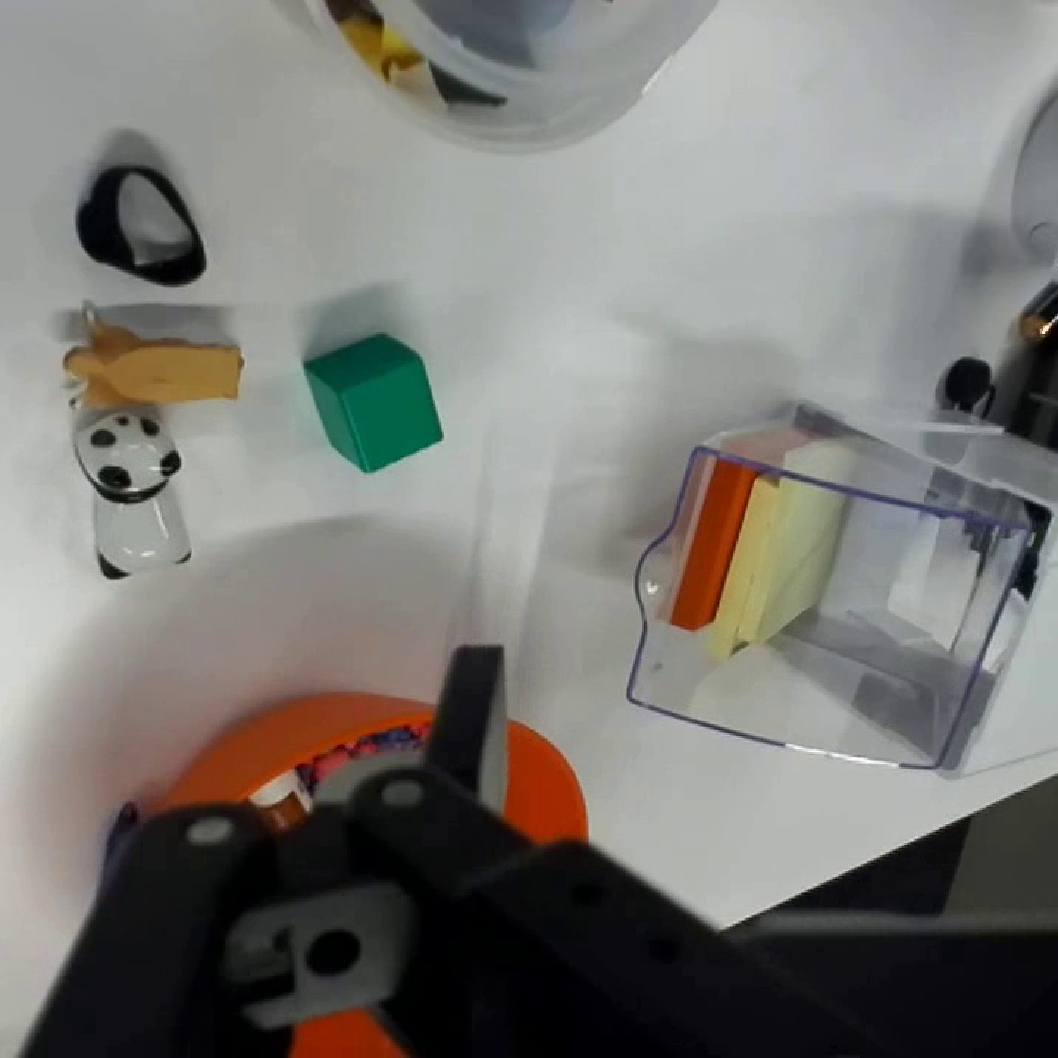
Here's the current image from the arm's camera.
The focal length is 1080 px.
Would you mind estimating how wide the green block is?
~35 mm
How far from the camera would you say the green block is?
~331 mm
